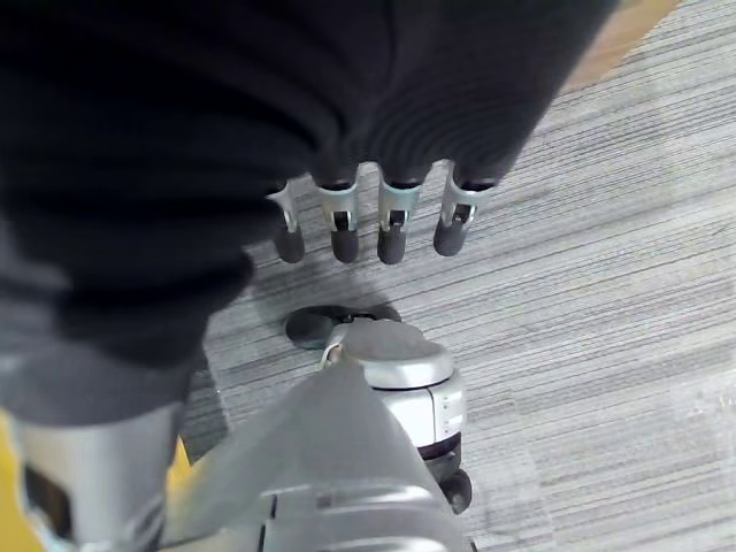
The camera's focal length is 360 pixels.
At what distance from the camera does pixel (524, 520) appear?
56.0 centimeters

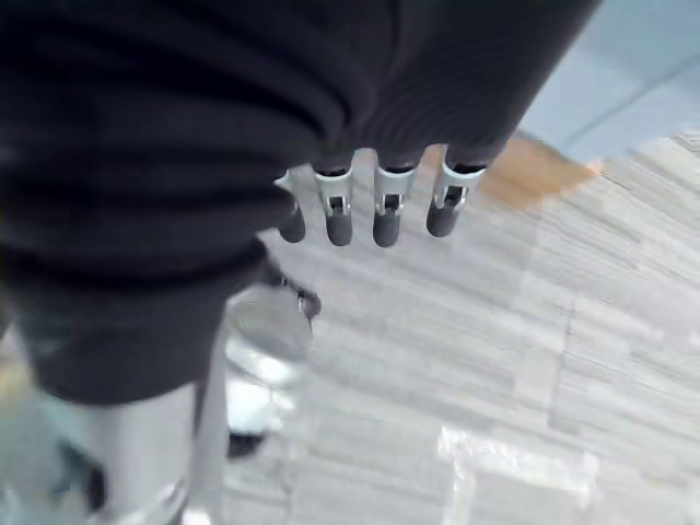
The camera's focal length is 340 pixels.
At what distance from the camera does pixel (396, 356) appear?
59.6 centimeters

